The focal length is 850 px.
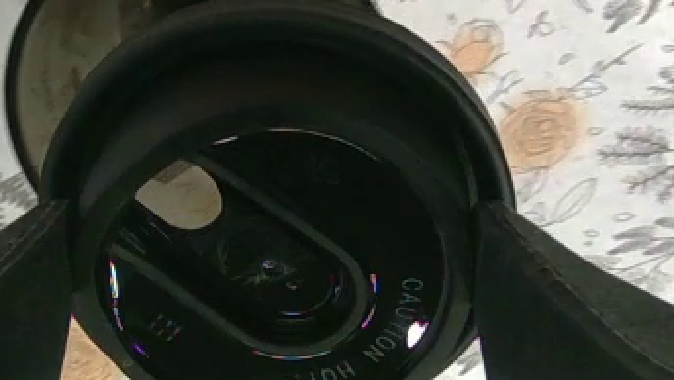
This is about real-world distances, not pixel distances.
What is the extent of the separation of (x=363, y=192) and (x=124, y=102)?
1.67 inches

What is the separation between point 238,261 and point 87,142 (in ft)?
0.11

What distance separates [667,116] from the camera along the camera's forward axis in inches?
11.84

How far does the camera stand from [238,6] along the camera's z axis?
0.13m

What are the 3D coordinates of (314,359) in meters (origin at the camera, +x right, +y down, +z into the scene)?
(-0.004, 0.030, 0.154)

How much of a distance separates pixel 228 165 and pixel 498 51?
0.564ft

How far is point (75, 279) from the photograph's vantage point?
0.467ft

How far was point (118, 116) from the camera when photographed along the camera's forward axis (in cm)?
13.8

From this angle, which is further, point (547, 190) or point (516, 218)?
point (547, 190)

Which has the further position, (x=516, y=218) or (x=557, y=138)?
(x=557, y=138)

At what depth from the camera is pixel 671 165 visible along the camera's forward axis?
0.31 meters

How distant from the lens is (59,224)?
132 millimetres

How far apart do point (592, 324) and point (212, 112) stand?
2.48 inches

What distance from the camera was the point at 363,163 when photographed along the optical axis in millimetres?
138

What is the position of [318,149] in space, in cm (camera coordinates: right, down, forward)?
(-0.3, -0.7, 13.7)

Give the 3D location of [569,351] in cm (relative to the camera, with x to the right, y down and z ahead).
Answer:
(2.7, 1.9, 10.4)

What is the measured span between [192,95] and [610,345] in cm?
7.2

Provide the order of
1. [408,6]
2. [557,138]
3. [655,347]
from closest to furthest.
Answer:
[655,347] → [408,6] → [557,138]

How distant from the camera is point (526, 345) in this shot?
12.1 cm

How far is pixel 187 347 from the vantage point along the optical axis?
0.15 meters

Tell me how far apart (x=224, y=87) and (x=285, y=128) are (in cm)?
1.2

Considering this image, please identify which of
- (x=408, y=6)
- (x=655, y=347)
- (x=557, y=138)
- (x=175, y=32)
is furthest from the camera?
(x=557, y=138)
